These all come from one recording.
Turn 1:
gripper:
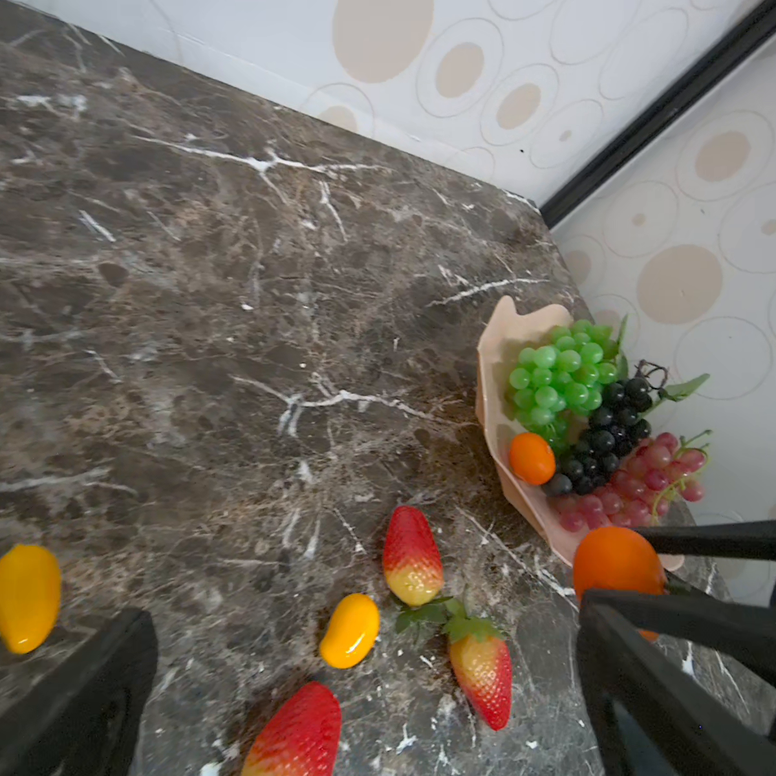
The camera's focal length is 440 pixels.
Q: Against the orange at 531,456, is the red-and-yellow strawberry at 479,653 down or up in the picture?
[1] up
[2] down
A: [2]
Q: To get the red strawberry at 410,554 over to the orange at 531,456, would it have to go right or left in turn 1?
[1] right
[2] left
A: [1]
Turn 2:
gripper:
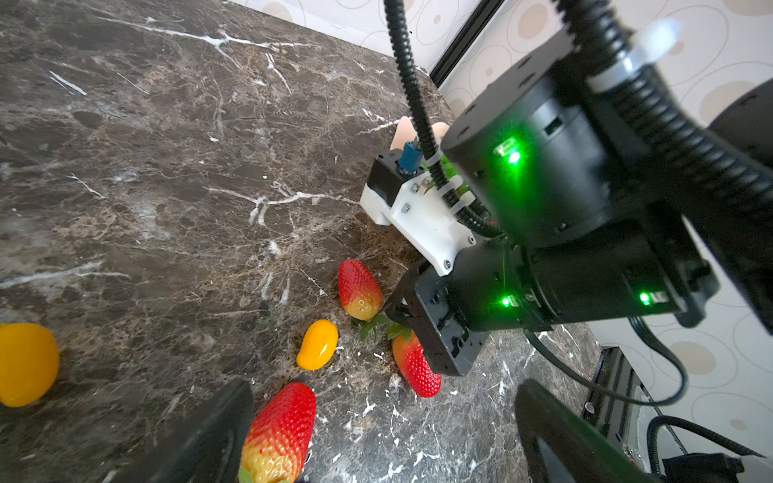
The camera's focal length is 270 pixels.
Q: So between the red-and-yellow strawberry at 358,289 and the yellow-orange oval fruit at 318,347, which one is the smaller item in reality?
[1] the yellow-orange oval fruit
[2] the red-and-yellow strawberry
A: [1]
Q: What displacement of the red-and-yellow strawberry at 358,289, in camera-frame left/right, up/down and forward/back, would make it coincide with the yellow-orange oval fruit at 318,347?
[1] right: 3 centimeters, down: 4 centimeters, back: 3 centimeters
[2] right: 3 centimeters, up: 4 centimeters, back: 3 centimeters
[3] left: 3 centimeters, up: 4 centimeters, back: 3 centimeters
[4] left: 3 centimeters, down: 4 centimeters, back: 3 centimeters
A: [4]
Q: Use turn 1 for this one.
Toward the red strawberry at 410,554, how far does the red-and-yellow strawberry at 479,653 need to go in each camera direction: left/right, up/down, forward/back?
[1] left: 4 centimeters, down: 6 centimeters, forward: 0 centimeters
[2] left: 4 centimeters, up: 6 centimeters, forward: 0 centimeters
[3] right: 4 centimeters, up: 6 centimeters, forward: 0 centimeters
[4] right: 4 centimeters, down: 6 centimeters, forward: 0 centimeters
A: [2]
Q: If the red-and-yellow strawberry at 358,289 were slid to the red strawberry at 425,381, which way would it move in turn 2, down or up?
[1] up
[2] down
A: [2]
